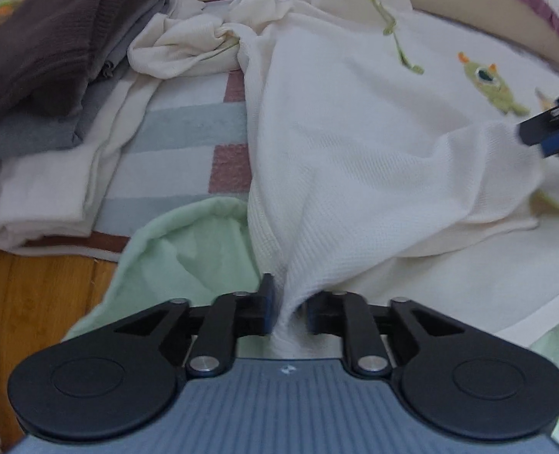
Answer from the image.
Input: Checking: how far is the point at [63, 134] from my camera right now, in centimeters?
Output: 18.2
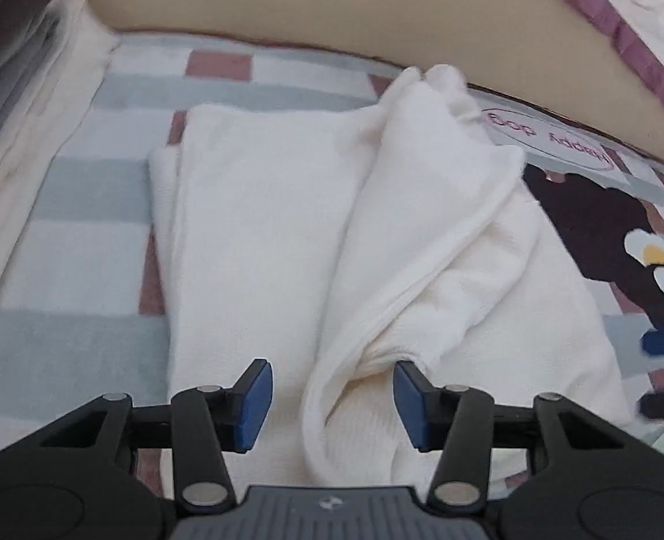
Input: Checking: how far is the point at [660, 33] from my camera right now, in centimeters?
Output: 42.3
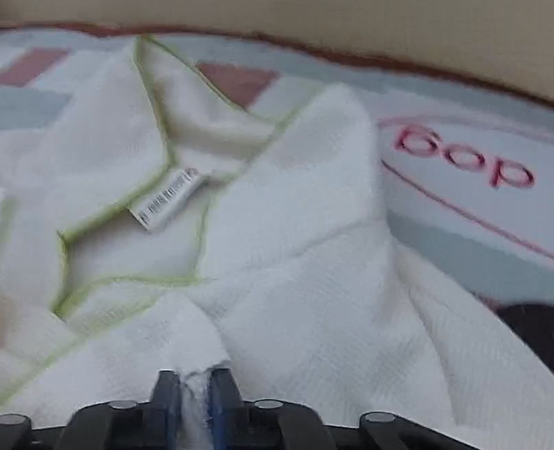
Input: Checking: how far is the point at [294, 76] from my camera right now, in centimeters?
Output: 33.9
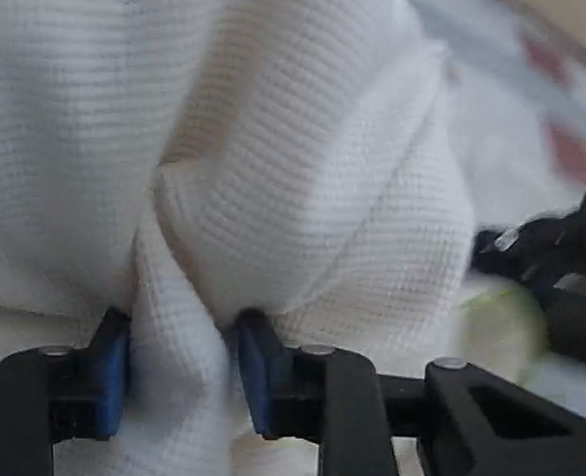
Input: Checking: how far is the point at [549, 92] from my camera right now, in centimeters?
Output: 51.9
